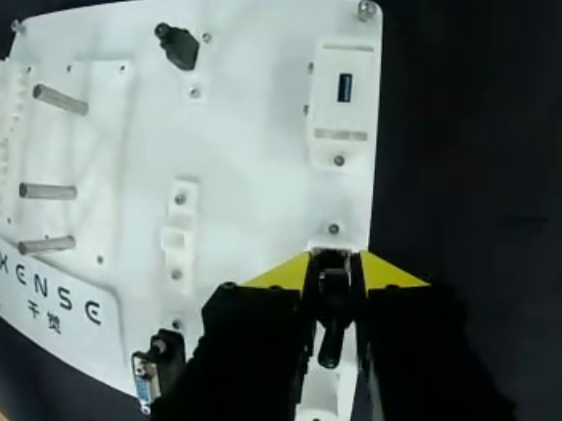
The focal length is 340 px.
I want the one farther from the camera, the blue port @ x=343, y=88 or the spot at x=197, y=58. The spot at x=197, y=58
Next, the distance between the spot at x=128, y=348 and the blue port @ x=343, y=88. 19.1 centimeters
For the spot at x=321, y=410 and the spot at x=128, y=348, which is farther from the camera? The spot at x=128, y=348
